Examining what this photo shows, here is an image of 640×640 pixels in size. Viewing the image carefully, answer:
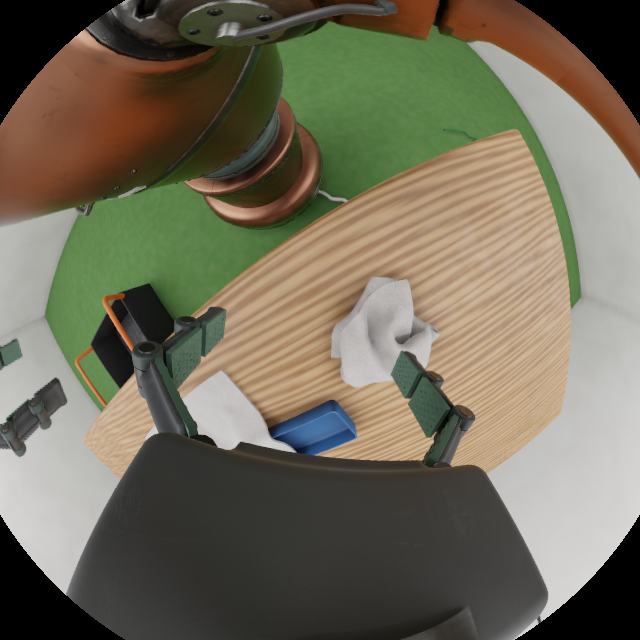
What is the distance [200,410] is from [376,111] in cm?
136.3

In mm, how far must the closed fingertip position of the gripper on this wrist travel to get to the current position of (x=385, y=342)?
127

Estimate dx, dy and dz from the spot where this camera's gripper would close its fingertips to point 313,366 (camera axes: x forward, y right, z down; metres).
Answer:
(0.170, -0.005, 0.052)

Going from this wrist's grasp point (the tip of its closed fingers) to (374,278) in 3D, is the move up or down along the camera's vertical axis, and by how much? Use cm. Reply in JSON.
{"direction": "up", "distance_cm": 7.2}

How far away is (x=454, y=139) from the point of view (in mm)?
772

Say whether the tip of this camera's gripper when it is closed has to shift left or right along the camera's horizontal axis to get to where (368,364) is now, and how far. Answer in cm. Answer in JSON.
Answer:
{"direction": "right", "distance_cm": 6.7}

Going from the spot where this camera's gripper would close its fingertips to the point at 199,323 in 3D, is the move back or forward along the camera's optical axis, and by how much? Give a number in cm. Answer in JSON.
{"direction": "back", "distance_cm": 4.3}

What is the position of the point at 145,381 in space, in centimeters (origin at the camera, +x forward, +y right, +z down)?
(7.4, -7.5, 2.6)

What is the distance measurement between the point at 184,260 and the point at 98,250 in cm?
82.2

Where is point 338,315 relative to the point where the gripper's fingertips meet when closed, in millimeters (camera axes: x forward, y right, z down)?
(144, 31, -25)

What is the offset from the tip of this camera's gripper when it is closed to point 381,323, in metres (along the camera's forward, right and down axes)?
(0.106, 0.082, -0.015)

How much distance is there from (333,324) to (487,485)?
284 mm

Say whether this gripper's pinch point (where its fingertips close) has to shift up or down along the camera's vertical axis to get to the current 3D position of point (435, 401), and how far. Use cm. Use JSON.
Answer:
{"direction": "down", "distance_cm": 2.9}

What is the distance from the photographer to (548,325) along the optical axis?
0.32m

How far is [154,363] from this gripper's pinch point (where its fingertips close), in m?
0.11

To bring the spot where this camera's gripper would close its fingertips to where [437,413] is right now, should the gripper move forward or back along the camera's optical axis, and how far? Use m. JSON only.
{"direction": "back", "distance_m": 0.059}

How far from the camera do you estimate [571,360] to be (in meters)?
0.82

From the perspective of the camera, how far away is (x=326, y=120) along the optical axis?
2.560ft

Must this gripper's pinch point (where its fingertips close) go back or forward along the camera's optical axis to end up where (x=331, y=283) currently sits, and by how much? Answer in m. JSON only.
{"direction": "forward", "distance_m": 0.130}

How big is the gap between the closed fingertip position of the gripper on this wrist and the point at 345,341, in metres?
0.12
